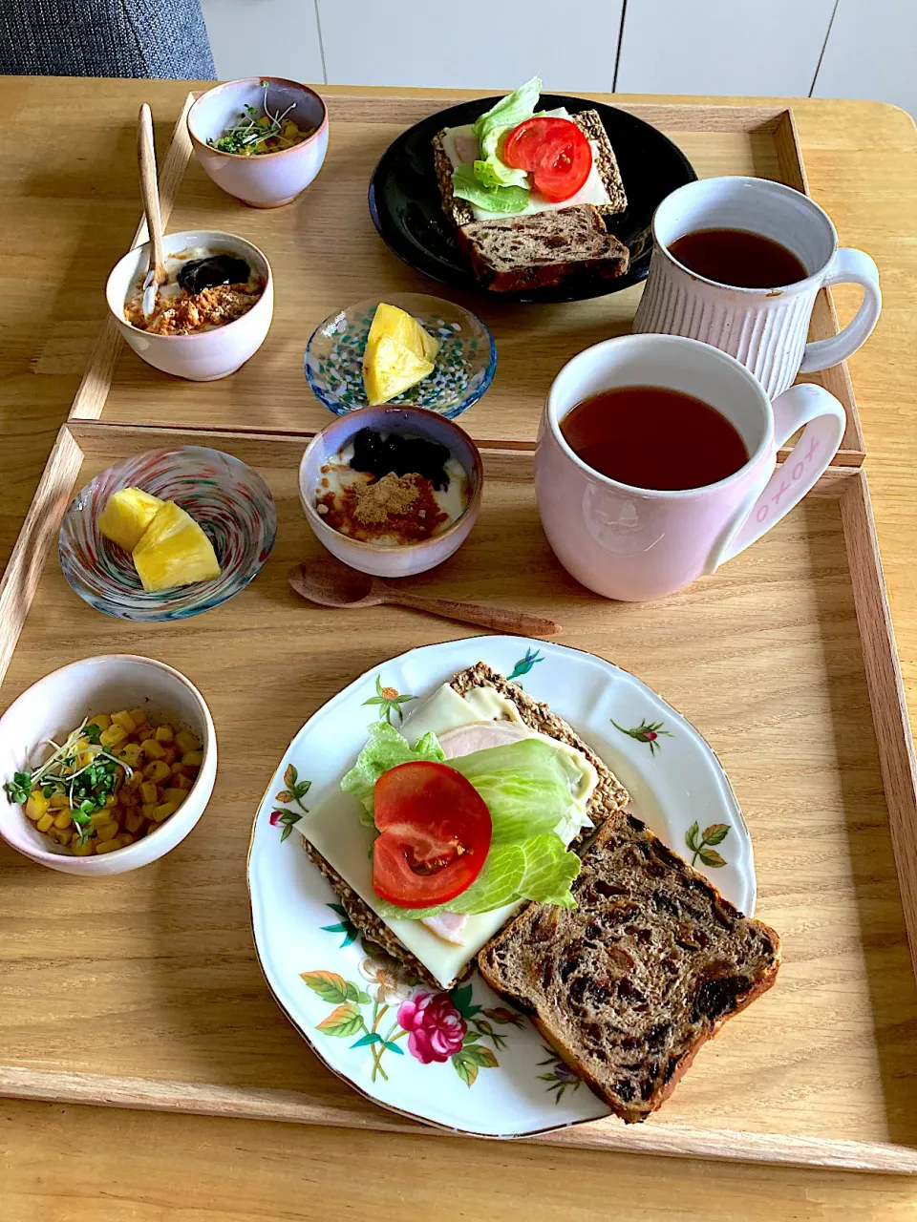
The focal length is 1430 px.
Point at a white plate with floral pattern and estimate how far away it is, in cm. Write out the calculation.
Pixel: (465, 1021)
Opposite edges: (332, 1069), (627, 673)
Size in the image = √((627 - 332)² + (1069 - 673)²) = 494 px
True size ≈ 19.4 cm
Depth = focal length × true size / size in the image = 1430 × 19.4 / 494 = 56.2 cm
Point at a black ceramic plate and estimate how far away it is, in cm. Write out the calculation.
Pixel: (437, 237)
Opposite edges: (370, 210), (694, 179)
Size in the image = √((694 - 370)² + (210 - 179)²) = 325 px
True size ≈ 18.8 cm
Depth = focal length × true size / size in the image = 1430 × 18.8 / 325 = 82.7 cm
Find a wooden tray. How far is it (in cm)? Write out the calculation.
Pixel: (366, 265)
Opposite edges: (103, 332), (806, 186)
Size in the image = √((806 - 103)² + (332 - 186)²) = 718 px
True size ≈ 40.3 cm
Depth = focal length × true size / size in the image = 1430 × 40.3 / 718 = 80.3 cm
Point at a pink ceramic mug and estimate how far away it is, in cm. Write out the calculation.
Pixel: (675, 520)
Opposite edges: (545, 531), (832, 396)
Size in the image = √((832 - 545)² + (531 - 396)²) = 317 px
True size ≈ 13.6 cm
Depth = focal length × true size / size in the image = 1430 × 13.6 / 317 = 61.4 cm
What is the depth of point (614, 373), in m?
0.642
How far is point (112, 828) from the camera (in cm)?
58.9
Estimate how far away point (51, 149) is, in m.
0.908
